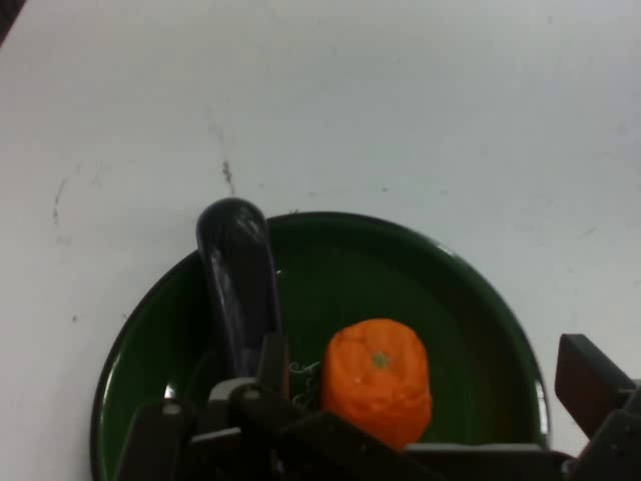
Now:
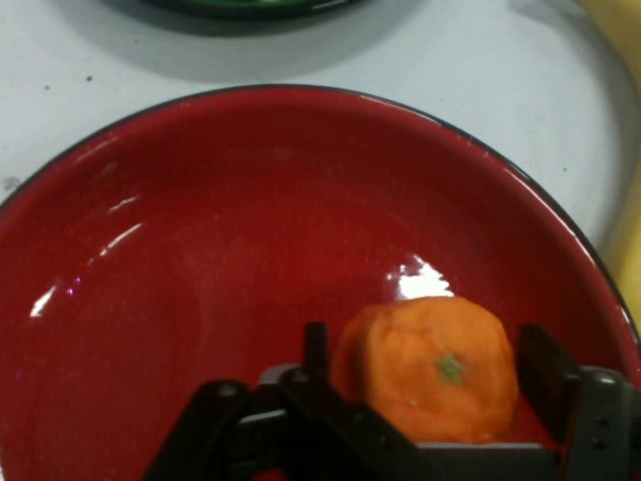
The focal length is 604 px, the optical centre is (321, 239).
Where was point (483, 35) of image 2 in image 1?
out of view
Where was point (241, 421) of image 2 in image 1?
on the gripper
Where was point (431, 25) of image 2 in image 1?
out of view
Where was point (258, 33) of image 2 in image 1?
out of view
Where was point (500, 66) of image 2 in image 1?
out of view
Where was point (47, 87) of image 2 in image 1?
out of view
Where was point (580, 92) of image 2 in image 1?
out of view
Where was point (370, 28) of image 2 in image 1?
out of view
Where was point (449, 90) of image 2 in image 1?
out of view
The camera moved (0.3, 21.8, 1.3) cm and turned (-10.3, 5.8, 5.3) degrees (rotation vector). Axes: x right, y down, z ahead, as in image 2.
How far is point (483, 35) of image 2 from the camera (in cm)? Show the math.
Same point in image 1: out of view, so can't triangulate
Depth by eye ≈ 28.9 cm
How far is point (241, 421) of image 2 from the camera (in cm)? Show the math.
Same point in image 1: it moves with the camera, so can't triangulate
Depth by eye ≈ 12.4 cm
